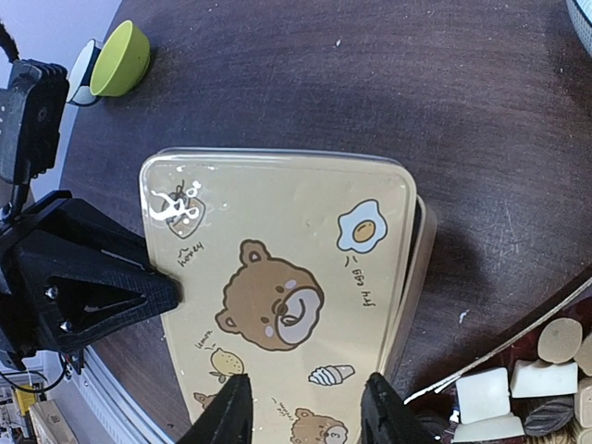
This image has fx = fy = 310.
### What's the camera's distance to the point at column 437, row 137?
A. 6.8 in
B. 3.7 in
A.

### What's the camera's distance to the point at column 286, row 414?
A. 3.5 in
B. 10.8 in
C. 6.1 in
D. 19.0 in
C.

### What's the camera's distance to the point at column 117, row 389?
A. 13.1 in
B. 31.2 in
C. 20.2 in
A.

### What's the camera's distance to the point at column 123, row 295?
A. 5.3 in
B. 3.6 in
A.

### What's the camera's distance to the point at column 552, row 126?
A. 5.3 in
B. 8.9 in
A.

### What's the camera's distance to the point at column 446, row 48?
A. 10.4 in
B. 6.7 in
B.

